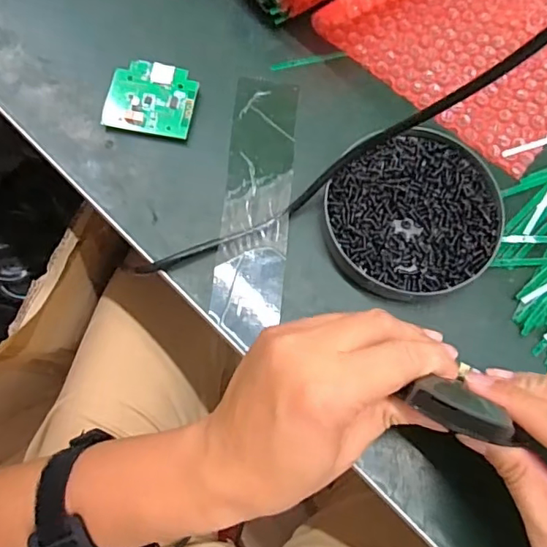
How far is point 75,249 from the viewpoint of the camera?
0.48 meters

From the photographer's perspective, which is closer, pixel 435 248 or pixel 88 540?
pixel 88 540

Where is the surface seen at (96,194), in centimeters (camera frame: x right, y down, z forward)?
(-12.0, -5.3, 36.1)

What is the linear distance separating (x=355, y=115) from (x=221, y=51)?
0.11 m

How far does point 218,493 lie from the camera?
0.26 m

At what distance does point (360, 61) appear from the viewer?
1.298 ft

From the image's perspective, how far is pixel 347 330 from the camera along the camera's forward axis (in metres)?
0.25

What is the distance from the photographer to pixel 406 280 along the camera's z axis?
1.102ft

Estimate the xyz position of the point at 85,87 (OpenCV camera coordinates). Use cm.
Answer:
(-13.5, -13.4, 38.5)

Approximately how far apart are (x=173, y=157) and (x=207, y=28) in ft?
0.38

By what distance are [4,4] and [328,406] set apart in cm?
38.7

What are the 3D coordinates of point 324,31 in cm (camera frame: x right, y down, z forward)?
(3.8, -18.1, 40.0)

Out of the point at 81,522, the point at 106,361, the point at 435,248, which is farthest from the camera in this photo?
the point at 106,361

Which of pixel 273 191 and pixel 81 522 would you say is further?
pixel 273 191

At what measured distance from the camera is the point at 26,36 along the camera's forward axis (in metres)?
0.40

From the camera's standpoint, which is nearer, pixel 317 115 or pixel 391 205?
pixel 391 205

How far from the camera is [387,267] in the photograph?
1.105 feet

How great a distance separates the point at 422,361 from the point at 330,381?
4.4 centimetres

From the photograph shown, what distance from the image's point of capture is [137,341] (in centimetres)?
48.1

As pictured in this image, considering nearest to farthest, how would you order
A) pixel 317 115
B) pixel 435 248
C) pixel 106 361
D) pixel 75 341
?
pixel 435 248 → pixel 317 115 → pixel 106 361 → pixel 75 341

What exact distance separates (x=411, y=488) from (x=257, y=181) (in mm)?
217

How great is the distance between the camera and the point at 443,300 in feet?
1.15

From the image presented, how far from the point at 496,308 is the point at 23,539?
1.024 feet
